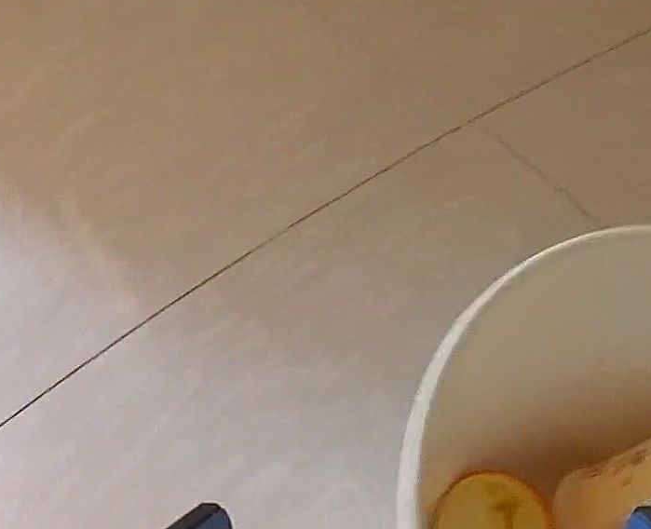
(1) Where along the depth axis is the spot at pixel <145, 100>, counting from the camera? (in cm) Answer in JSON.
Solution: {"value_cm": 70.0}
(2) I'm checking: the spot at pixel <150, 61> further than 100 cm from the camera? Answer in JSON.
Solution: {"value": false}
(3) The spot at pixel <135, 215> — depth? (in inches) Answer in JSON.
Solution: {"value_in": 24.1}
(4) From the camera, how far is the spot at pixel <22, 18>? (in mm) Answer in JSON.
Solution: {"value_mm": 829}
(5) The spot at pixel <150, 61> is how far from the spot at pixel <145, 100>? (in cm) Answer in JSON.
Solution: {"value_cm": 6.4}
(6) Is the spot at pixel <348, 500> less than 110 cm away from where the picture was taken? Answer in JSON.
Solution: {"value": true}
